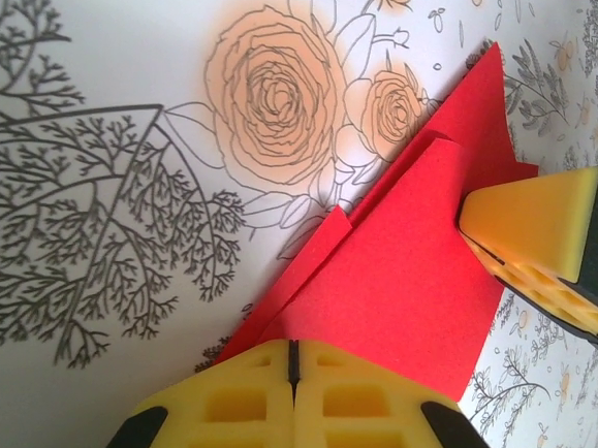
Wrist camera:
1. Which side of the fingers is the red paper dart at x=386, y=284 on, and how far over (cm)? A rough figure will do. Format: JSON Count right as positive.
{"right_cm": 3}
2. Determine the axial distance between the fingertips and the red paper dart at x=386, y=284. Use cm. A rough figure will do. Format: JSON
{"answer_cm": 3}
